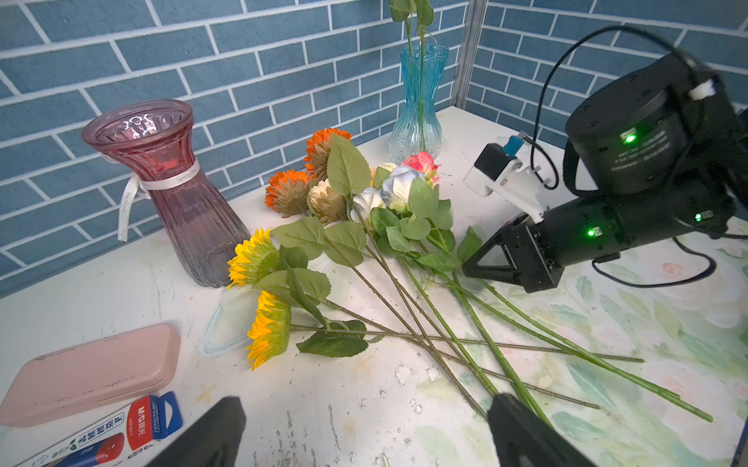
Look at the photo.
If a hook dragged the pink case at (115, 368) horizontally until it reached the nearer side edge of the picture, would it move right or left?
=> Left.
If I poke the pink case at (115, 368) on its right side, will it slide toward the centre of the photo?
=> No.
